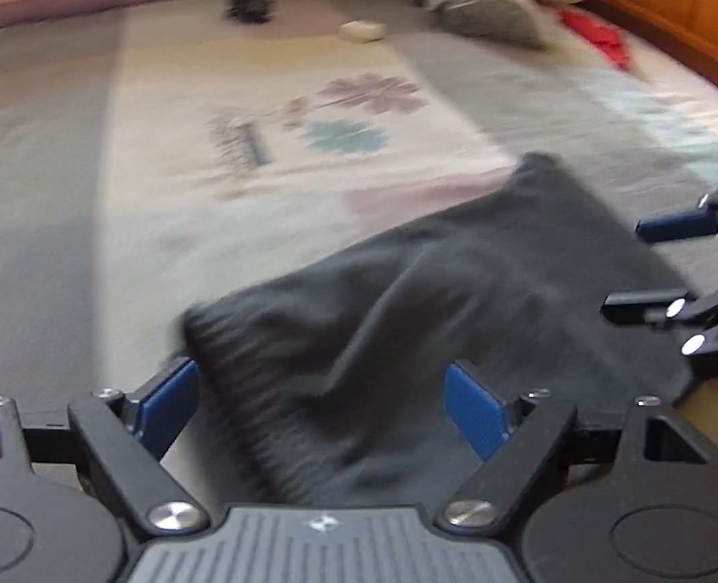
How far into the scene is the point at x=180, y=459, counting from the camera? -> Approximately 21.0 cm.
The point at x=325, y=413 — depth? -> About 21.8 cm.
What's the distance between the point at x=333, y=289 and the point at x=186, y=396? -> Roughly 13.7 cm.
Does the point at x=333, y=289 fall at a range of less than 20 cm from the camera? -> no
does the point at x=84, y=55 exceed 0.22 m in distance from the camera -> yes
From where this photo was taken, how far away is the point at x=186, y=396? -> The point at x=186, y=396 sits about 12.8 cm away.
